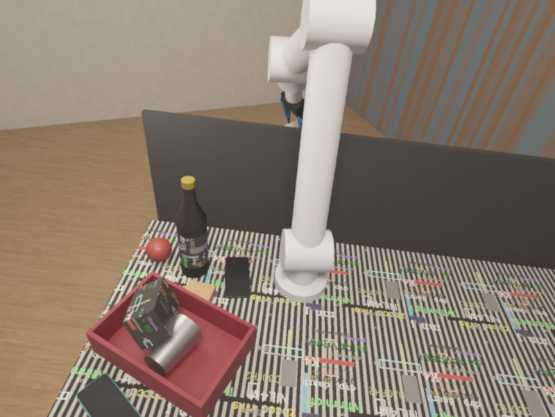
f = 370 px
**Question:** Pick the nearer of the surface at (395,158) and the bottle at (192,233).
**Answer:** The bottle at (192,233)

**Question:** Pick the nearer of the cup at (173,346) and the phone at (237,277).
**Answer:** The cup

**Question:** Pick the nearer of the surface at (164,187) and the box at (152,313).
**Answer:** The box at (152,313)

**Question:** Pick the nearer of the surface at (234,268) and the surface at (153,316).
**Answer:** The surface at (153,316)

**Question:** Pick the nearer of the surface at (190,267) and the surface at (185,399).
**Answer:** The surface at (185,399)

